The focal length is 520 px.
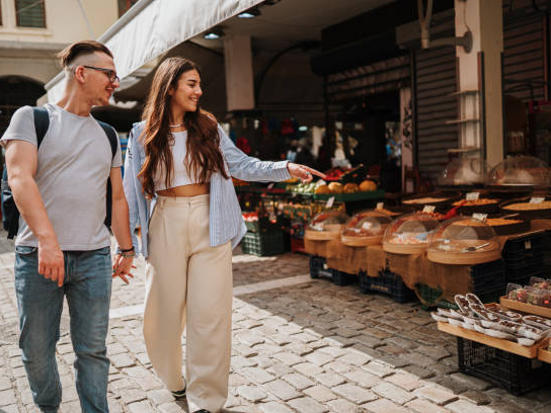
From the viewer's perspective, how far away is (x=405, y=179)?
37.7ft

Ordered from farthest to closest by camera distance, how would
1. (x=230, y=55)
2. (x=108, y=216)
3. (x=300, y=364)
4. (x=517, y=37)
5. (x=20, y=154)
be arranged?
(x=230, y=55)
(x=517, y=37)
(x=300, y=364)
(x=108, y=216)
(x=20, y=154)

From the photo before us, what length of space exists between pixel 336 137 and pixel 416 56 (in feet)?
12.8

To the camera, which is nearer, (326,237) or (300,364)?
(300,364)

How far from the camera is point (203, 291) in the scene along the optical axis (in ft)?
10.6

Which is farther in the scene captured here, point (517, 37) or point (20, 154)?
point (517, 37)

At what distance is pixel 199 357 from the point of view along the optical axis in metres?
3.27

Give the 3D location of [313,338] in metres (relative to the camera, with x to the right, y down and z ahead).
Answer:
(0.35, 1.23, 4.81)

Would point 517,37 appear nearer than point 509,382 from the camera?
No

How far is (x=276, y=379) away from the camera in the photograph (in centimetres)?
397

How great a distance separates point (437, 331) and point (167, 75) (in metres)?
3.34

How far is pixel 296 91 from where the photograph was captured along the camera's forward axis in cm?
1670

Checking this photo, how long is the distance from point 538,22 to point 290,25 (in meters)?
5.67

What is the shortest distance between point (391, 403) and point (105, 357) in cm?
189

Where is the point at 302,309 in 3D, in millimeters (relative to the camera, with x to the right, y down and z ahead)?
(299, 1147, 5763)

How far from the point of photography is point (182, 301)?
3366mm

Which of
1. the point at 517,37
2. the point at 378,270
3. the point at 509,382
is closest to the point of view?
the point at 509,382

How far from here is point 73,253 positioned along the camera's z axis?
8.72 feet

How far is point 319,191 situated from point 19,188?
6232mm

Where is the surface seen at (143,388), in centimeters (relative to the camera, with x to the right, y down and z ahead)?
(-100, 138, 390)

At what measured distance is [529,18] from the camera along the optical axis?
917cm

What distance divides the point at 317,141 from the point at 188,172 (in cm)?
1606

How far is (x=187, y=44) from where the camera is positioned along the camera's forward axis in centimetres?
1237
